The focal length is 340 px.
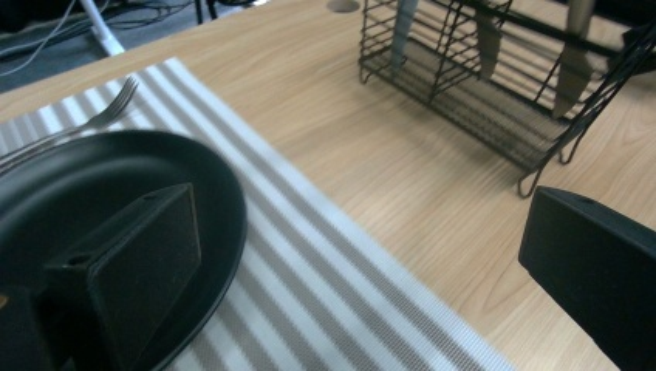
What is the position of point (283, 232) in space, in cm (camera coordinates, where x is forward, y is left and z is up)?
(25.5, 3.3, -3.5)

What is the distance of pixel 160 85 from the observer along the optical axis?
37.0cm

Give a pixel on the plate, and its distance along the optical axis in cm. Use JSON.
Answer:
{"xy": [85, 186], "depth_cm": 26.5}

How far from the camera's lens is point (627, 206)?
269mm

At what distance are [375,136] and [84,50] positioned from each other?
1795mm

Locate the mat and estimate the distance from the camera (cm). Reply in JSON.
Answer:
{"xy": [310, 262], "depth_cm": 24.0}

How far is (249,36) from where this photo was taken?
436 millimetres

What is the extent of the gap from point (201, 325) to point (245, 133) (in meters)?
0.19

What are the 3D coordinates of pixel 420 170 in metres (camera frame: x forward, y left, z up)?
(0.293, -0.080, 0.013)

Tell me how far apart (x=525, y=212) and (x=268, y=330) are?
21.4 cm

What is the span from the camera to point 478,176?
289 millimetres

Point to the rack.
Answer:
(495, 85)

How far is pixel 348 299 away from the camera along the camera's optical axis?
22.3cm

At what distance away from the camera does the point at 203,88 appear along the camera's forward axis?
0.37 meters

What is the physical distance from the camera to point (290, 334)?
20.9 centimetres

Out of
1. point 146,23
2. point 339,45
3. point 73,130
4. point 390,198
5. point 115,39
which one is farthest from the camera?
point 146,23

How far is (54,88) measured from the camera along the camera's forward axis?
36.8 centimetres

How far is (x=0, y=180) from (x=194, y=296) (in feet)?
0.59

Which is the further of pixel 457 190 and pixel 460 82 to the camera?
pixel 460 82

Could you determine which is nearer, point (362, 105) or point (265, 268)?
point (265, 268)
